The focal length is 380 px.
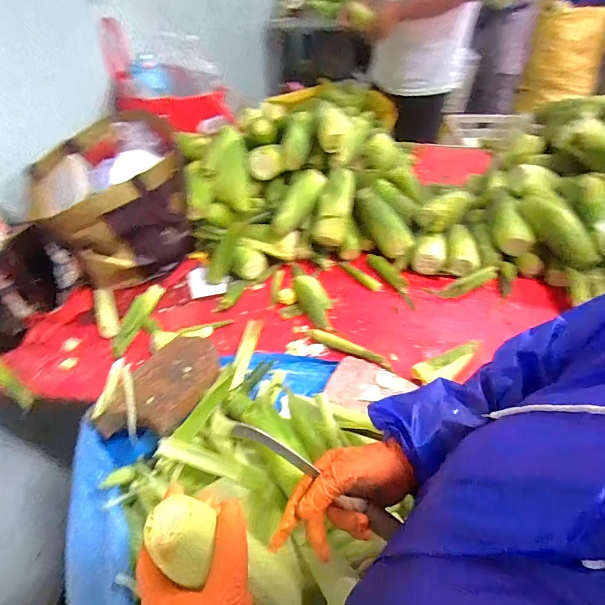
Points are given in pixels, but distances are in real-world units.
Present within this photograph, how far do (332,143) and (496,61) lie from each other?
5.625 ft

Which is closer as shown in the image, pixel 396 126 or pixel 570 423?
pixel 570 423

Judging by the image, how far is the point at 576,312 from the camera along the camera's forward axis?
0.350 m

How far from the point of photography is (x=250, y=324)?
0.737 metres

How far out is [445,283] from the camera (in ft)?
2.844

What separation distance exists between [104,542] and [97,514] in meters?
0.041

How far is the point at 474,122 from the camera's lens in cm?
181.1

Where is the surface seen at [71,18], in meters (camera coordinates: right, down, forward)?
(-0.583, -0.716, 0.955)

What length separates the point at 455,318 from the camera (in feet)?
2.599

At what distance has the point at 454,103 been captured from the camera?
2.158 m

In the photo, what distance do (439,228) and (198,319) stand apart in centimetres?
58.4

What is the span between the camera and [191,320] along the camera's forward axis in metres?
0.822

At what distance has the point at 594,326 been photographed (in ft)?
0.943

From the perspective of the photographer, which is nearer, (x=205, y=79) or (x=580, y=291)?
(x=580, y=291)

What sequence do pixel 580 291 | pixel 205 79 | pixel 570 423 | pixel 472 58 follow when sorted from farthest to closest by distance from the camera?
pixel 472 58
pixel 205 79
pixel 580 291
pixel 570 423

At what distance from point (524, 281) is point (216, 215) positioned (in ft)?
2.333

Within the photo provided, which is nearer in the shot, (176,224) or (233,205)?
(176,224)

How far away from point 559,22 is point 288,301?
2.195 m

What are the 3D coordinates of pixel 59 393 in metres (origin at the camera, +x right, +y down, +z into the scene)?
(-0.422, 0.159, 0.663)

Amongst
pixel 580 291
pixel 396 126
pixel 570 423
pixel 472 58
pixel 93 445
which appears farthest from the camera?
pixel 472 58

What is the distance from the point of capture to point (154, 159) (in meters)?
0.769

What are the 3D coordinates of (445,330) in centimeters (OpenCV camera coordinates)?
(28.8, 5.7, 76.9)

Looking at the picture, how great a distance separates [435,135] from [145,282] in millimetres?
1566
